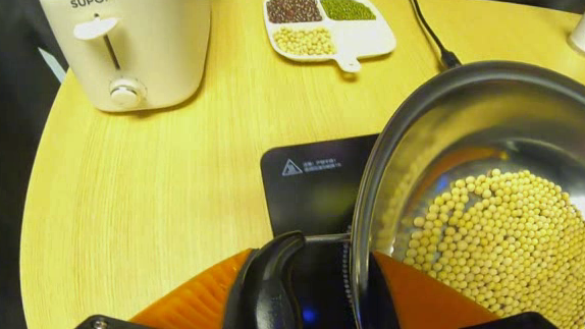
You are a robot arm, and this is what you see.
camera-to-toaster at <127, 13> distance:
19.5 cm
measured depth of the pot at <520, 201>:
19.6 cm
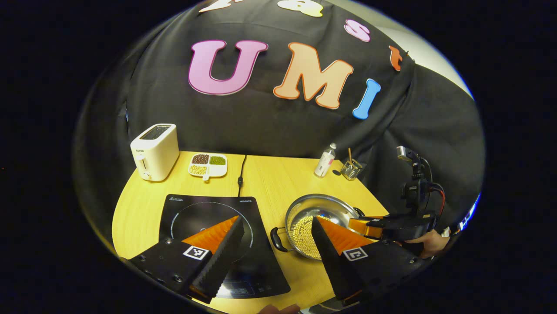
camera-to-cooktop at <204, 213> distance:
29.4 cm
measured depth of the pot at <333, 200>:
40.1 cm
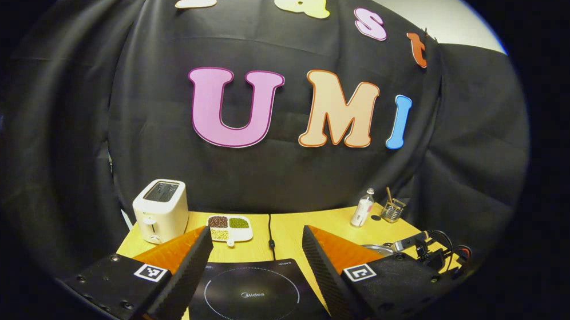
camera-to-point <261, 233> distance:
59.1 cm
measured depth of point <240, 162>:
63.0 cm
